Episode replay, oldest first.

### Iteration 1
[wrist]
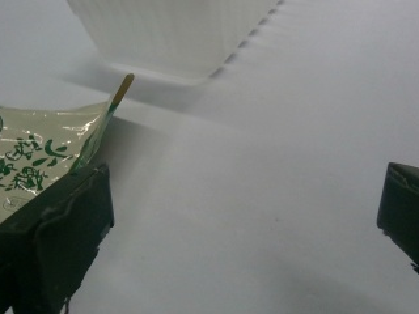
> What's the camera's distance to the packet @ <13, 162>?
The camera is 200 mm from the packet @ <13, 162>.
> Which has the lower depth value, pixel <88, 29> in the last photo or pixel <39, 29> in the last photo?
That would be pixel <88, 29> in the last photo.
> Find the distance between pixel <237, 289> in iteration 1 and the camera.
Approximately 135 mm.

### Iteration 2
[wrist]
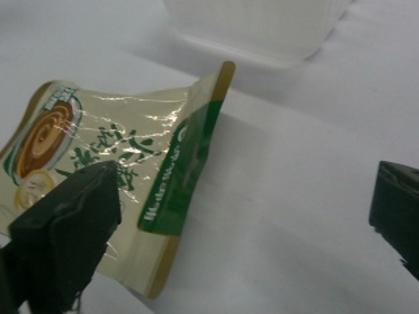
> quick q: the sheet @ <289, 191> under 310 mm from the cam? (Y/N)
Y
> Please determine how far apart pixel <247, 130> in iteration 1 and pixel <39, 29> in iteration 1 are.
Somewhere around 334 mm.

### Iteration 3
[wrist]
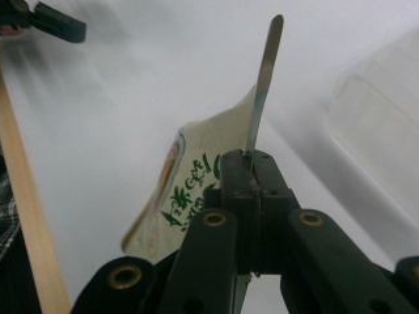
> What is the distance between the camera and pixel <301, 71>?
Approximately 282 mm.
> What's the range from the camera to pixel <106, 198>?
Its depth is about 256 mm.
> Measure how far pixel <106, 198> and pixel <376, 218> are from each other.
My estimate is 225 mm.

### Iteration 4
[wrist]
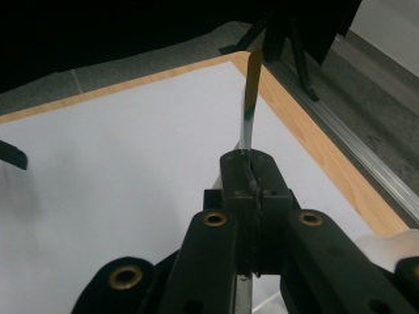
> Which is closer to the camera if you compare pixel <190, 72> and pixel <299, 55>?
pixel <190, 72>
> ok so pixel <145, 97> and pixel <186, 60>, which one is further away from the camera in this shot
Pixel <186, 60> is deeper.
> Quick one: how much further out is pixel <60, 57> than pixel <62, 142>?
By about 804 mm.
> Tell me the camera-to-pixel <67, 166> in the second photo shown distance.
That's 184 mm.
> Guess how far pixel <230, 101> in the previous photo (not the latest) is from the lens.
Pixel <230, 101> in the previous photo (not the latest) sits about 279 mm away.
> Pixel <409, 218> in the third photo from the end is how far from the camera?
Its depth is about 74 mm.
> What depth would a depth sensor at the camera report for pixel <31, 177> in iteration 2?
Somewhere near 185 mm.
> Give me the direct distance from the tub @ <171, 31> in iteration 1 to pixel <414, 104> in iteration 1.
~180 mm
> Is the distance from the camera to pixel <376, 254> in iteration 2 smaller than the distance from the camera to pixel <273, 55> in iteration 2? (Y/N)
Y
